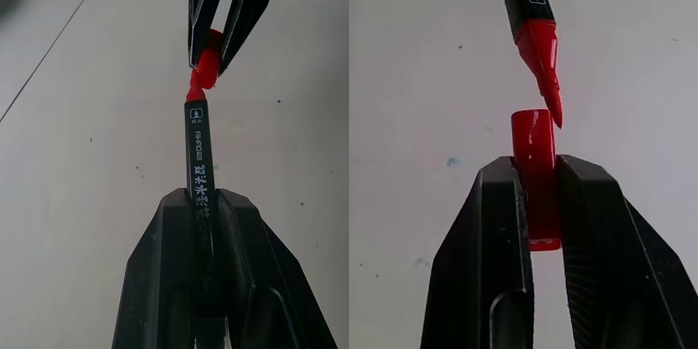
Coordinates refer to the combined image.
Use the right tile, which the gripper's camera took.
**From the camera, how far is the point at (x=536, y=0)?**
Estimated at 0.102 meters.

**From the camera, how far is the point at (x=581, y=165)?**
Estimated at 0.091 meters.

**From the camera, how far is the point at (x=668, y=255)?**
Estimated at 0.070 meters.

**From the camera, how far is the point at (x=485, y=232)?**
Estimated at 0.068 meters.

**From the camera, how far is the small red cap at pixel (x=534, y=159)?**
Estimated at 0.096 meters.

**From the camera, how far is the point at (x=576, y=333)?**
Estimated at 0.075 meters.

